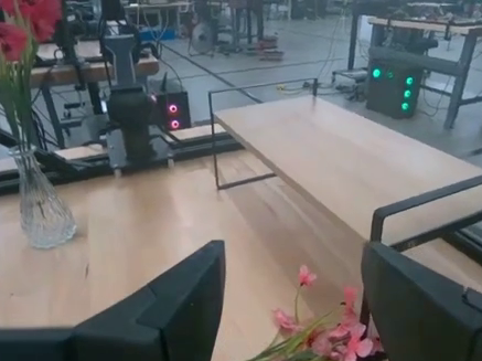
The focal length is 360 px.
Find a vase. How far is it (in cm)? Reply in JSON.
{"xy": [45, 213], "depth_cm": 51.5}
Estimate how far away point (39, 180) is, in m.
0.503
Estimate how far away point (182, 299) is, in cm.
6.7
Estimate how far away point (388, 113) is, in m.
3.552
